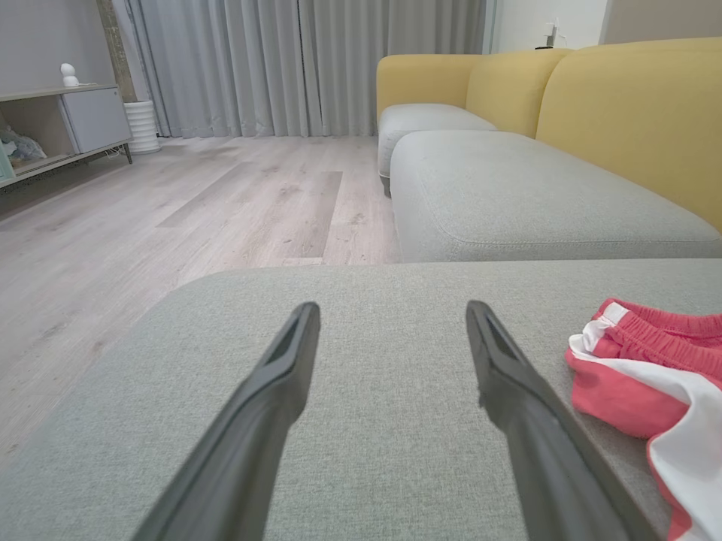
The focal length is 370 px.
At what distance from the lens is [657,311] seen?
0.277 meters

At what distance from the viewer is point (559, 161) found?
1.006 metres

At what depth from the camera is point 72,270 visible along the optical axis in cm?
129.6

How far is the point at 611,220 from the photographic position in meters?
0.625

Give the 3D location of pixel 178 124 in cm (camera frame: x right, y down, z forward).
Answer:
(-166.6, -134.2, 353.4)

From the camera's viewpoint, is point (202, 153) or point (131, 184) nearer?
point (131, 184)

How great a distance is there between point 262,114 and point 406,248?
3.105 m

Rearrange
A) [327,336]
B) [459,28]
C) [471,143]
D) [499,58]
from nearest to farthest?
[327,336], [471,143], [499,58], [459,28]

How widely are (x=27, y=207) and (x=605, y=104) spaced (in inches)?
99.87

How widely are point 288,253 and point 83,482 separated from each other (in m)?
1.133

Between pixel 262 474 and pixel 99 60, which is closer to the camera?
pixel 262 474

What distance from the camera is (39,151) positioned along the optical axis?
6.860 feet

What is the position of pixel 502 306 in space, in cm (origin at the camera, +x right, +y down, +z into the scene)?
(13.8, 3.6, 35.0)

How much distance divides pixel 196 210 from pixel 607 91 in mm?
1688

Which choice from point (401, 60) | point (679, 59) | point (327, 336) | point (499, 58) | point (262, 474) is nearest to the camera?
point (262, 474)

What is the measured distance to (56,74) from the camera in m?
2.387

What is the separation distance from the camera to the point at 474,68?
7.993ft

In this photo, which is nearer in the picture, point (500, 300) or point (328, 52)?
point (500, 300)

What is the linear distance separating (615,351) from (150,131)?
337.9 cm

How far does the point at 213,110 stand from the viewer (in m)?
3.492

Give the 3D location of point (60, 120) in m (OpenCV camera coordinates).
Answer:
(-1.621, -0.811, 2.085)

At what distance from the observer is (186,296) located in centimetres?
43.4

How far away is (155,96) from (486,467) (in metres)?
4.092
